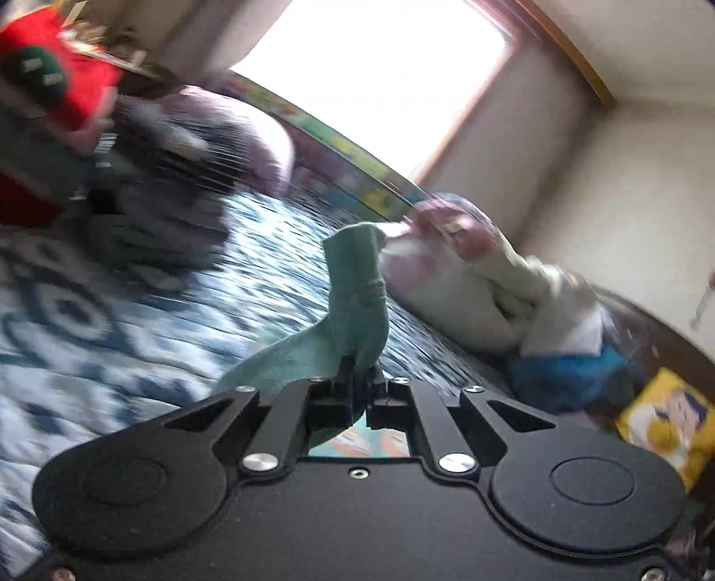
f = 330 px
The actual distance between the spot at (439, 131) and the spot at (619, 263) is close to 1.23 meters.
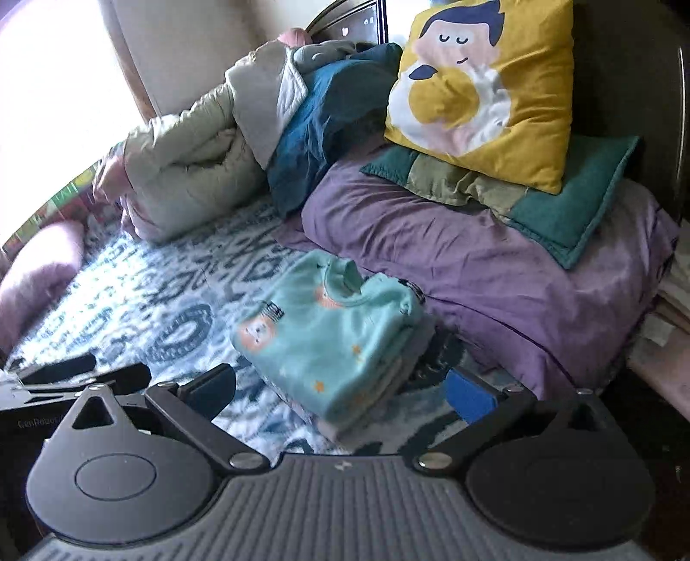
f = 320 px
The actual distance between the spot at (204, 67) and the spot at (217, 46) is close to 0.15 meters.
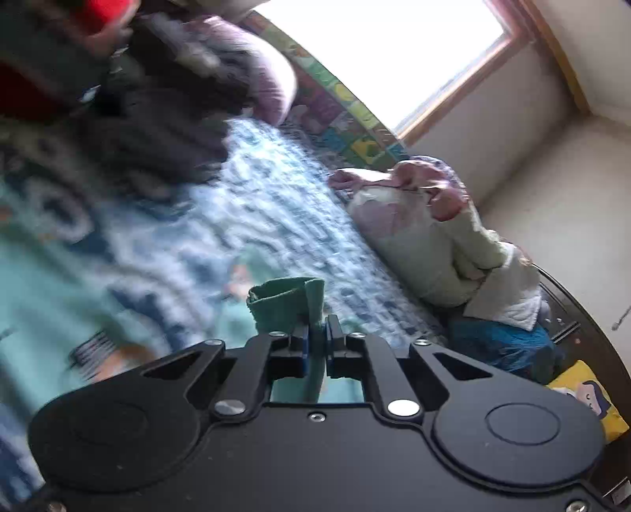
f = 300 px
The actual distance between the spot at (498, 162) and the spot at (235, 39) is close to 1.80 meters.
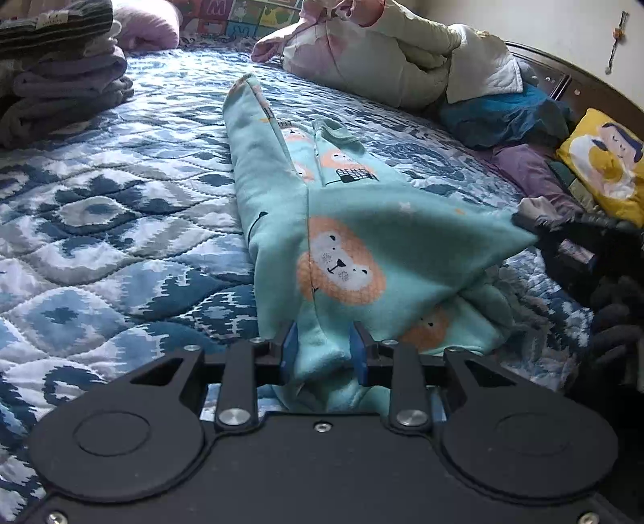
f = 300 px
The actual distance between the spot at (358, 147) and the spot at (316, 325) is close to 0.29 meters.
